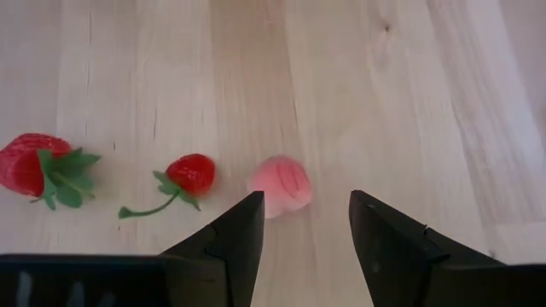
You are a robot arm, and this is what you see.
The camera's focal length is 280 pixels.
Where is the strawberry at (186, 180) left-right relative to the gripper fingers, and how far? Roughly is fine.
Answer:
left: 2in
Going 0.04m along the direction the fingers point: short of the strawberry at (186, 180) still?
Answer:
no
